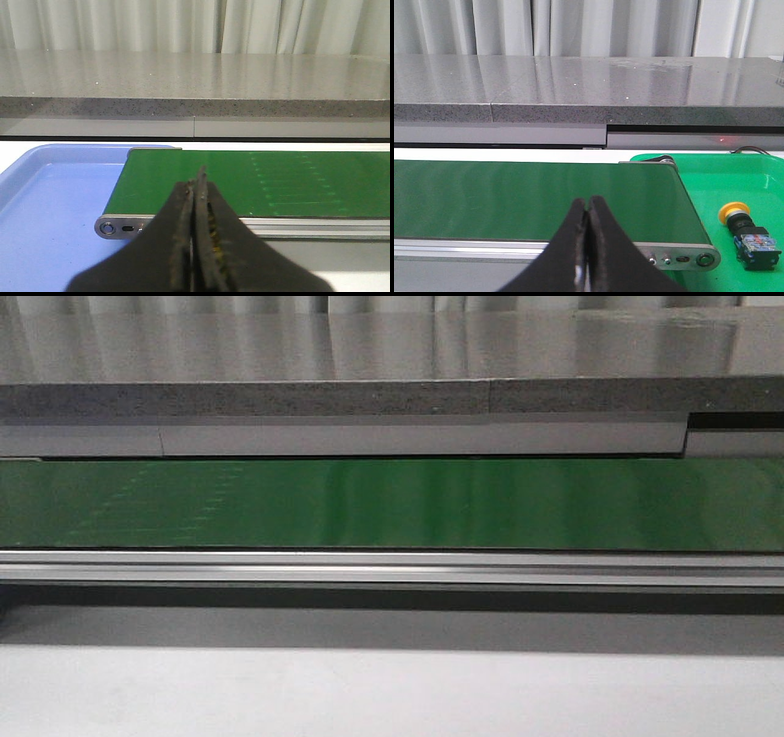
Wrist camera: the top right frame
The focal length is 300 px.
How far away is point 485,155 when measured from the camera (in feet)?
1.900

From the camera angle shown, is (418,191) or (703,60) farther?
(703,60)

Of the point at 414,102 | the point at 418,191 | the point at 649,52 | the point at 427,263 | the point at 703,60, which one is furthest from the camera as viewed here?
the point at 649,52

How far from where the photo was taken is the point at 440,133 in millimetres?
607

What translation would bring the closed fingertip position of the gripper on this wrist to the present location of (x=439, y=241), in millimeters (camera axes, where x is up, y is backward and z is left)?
(-63, -161, 139)

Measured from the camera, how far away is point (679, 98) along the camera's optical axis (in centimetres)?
59.8

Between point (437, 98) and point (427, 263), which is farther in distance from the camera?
point (437, 98)

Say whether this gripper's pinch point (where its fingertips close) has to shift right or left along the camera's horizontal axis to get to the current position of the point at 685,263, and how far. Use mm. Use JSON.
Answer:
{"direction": "right", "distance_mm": 86}

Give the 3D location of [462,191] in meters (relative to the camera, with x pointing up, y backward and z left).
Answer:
(-0.061, -0.349, 0.144)

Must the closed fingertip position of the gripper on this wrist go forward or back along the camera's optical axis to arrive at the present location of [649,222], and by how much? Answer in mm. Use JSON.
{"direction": "forward", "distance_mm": 181}

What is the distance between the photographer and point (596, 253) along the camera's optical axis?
0.080 meters

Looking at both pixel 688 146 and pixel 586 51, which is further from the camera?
pixel 586 51

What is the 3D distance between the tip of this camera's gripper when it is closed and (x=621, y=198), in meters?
0.225

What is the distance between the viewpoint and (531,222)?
0.298m

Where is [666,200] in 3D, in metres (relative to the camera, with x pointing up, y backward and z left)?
(-0.068, -0.332, -0.088)

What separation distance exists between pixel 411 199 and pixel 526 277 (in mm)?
326

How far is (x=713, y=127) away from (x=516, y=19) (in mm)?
775

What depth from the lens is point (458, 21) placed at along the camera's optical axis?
3.453 ft

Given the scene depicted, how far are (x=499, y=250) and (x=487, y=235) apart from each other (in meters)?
0.018

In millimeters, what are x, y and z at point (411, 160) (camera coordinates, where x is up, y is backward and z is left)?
(-29, -415, 240)

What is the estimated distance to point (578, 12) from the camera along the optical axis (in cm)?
106.7

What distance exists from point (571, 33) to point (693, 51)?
1.472ft

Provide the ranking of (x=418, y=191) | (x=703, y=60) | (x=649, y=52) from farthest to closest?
(x=649, y=52)
(x=703, y=60)
(x=418, y=191)

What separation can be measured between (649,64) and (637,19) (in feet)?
0.713

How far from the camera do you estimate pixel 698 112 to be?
0.559m

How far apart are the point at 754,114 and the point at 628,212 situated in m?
0.381

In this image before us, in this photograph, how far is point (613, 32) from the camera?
3.465 ft
